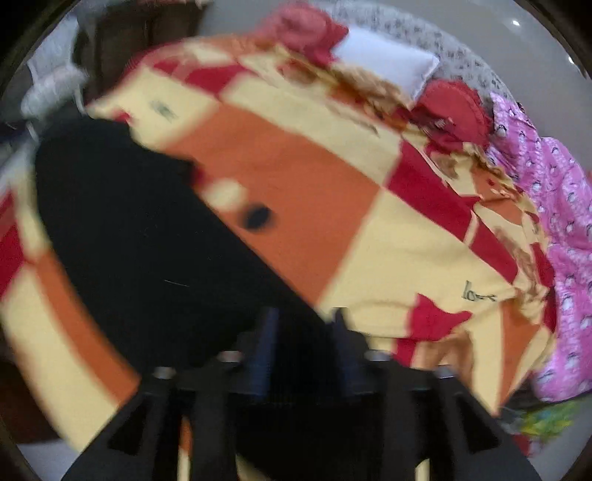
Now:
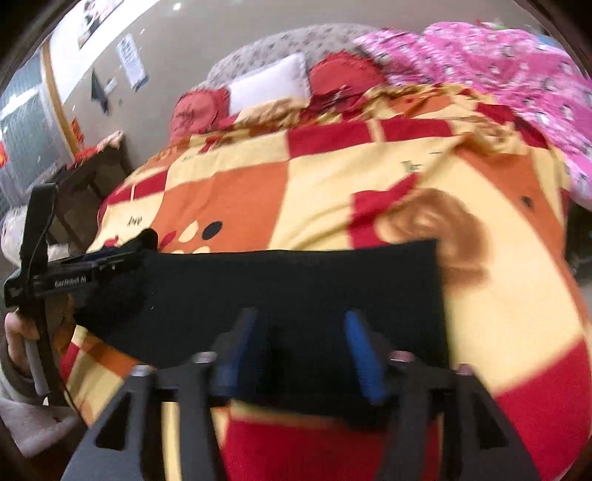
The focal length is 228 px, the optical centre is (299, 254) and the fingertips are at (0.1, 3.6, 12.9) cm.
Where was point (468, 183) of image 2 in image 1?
[491, 332]
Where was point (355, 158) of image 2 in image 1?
[437, 244]
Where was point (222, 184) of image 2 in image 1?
[296, 155]
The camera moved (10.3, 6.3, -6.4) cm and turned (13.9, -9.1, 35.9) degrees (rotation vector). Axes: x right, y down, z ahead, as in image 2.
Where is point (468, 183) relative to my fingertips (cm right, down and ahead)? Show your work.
In image 1: (491, 332)
Lens distortion: too large to triangulate
Estimated depth ≈ 20.0 cm
Right of the camera ≈ 19.4 cm
Down from the camera ≈ -8.1 cm
From the fingertips = (right, down, depth) − fingertips = (19.4, -8.1, 20.0) − (0.1, 3.6, 12.9) = (19.3, -11.7, 7.1) cm
If I closed now, would that point be between the fingertips? no
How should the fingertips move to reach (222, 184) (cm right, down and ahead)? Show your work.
In image 1: (296, 155)
Lens distortion: small
Without the rotation = (296, 155) rotated by (-13.9, 9.1, -35.9) degrees = (292, 221)
Parallax in x = 292 − 222 = 70 px
Pixels from centre = 292 − 299 = -7 px
Depth = (focal length × move right − pixels from centre × move ahead) / parallax = (228 × 10.3 − (-7) × (-6.4)) / 70 = (2348.4 − 44.8) / 70 = 2303.6 / 70 = 32.9 cm
Right of the camera ≈ -12.1 cm
Down from the camera ≈ -10.9 cm
From the fingertips = (right, down, depth) − fingertips = (-12.1, -10.9, 32.9) − (0.1, 3.6, 12.9) = (-12.2, -14.5, 20.0) cm
If I closed now, would that point be between the fingertips? no
